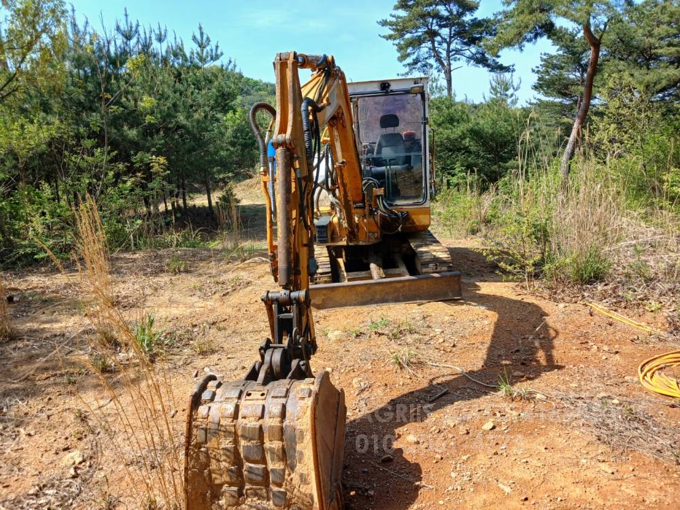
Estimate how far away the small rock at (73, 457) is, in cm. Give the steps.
Edge pixels: (62, 459), (85, 459)
Actual size ≈ 14.4 cm
Apparent size = 85 − 62 = 23 px
Focal length ≈ 500 px
Distance = focal length × actual size ÷ apparent size = 500 × 14.4 ÷ 23 = 313.0 cm
